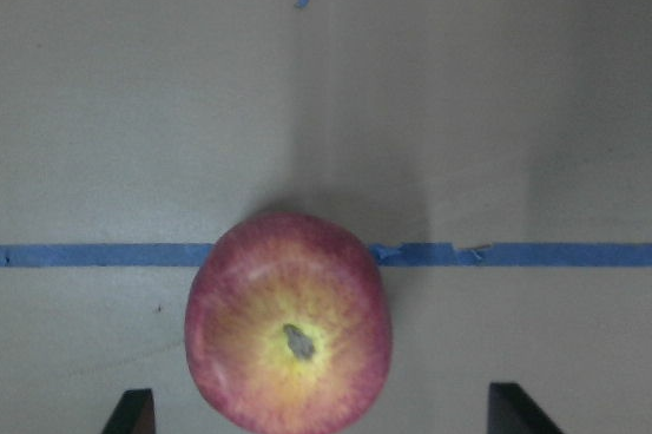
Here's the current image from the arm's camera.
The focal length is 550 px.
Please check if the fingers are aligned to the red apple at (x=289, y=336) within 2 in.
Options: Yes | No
Yes
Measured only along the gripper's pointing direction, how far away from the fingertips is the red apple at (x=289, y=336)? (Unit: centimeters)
1.2 cm.
